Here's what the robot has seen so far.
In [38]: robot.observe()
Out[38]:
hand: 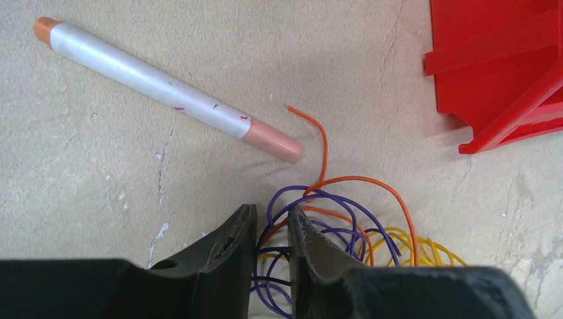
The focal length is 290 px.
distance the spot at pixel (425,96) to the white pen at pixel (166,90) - 6.2 inches
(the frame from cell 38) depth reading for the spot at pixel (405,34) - 7.0 inches
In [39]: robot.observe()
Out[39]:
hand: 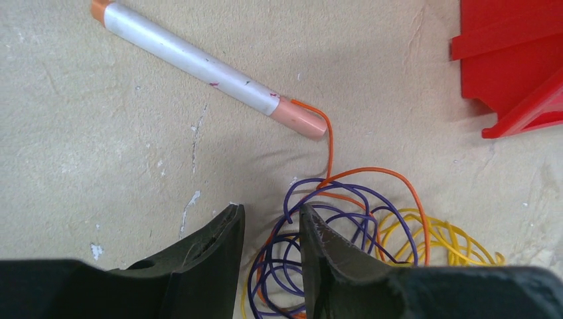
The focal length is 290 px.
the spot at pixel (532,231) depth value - 8.9 inches
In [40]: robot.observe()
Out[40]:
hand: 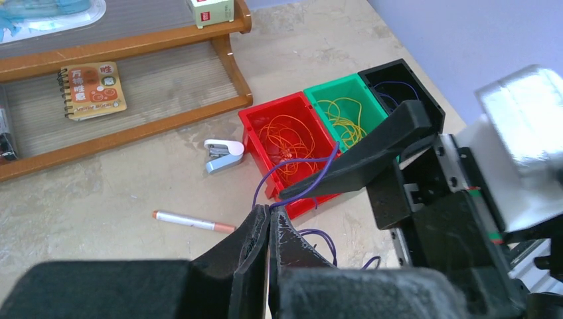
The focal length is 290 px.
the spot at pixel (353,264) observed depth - 18.2 inches
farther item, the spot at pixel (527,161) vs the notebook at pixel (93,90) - The notebook at pixel (93,90)
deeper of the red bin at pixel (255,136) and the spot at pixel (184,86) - The spot at pixel (184,86)
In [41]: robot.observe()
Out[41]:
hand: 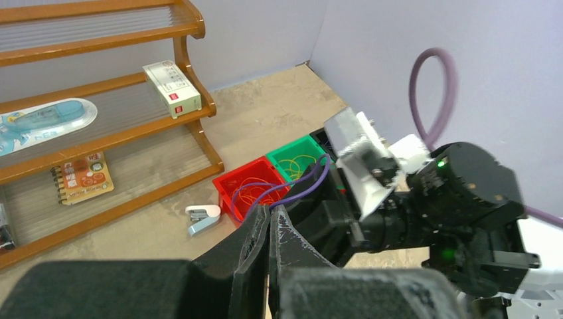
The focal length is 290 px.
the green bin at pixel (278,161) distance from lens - 23.8 inches
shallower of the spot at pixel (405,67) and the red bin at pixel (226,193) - The red bin at pixel (226,193)
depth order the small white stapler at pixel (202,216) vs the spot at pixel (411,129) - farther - The spot at pixel (411,129)
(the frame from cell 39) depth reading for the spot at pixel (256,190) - 6.3 inches
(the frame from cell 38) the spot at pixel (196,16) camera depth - 5.4 inches
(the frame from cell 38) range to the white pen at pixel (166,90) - 4.9 inches
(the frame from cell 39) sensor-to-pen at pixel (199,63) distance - 5.3 inches
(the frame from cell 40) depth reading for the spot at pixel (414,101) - 6.8 inches
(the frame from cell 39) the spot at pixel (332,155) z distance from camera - 6.7 inches
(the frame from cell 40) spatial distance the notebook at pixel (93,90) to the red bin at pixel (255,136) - 11.1 inches
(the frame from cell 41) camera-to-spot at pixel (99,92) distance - 19.1 inches
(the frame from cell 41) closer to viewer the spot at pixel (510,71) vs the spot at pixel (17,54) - The spot at pixel (17,54)
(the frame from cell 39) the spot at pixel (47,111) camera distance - 5.1 inches
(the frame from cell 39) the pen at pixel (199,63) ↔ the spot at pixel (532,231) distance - 10.8 inches
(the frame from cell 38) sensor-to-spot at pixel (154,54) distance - 5.2 inches
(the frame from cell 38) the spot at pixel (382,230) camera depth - 6.9 inches
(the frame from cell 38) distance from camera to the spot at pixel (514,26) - 5.1 inches
